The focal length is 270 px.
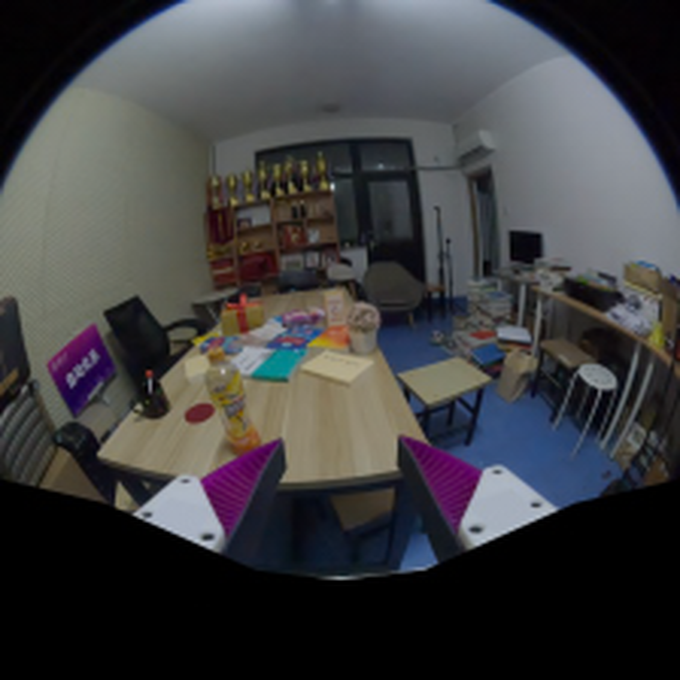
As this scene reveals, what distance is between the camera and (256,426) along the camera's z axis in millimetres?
575

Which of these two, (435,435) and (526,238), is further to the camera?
(526,238)

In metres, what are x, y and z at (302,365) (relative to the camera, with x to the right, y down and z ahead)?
(-0.123, 0.086, 0.848)

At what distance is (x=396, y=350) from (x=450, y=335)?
2.352 ft

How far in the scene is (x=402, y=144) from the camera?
316.2cm

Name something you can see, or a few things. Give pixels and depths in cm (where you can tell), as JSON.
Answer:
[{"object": "wooden stool", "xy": [447, 380], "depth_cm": 126.5}, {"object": "long wooden table", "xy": [320, 426], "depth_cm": 56.4}, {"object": "purple sign", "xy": [83, 371]}, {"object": "monitor", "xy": [526, 250], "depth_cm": 216.4}, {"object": "black chair", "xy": [138, 332], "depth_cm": 148.8}, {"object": "yellow sheet", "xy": [338, 365], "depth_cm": 81.3}]

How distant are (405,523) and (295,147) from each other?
428.0 centimetres

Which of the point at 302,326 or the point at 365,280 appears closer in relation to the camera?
the point at 302,326

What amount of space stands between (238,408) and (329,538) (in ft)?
2.95

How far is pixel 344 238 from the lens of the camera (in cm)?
368.5

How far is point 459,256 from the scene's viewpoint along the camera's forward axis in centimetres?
381.1

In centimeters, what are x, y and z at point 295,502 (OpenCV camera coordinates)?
(-21.8, 80.2, 111.3)

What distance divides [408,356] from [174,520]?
2.59 m

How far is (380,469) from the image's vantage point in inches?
16.90

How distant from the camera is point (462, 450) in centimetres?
136.3

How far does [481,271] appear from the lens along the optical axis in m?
3.75

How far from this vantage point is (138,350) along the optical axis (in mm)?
1437

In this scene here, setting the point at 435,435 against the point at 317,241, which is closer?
the point at 435,435
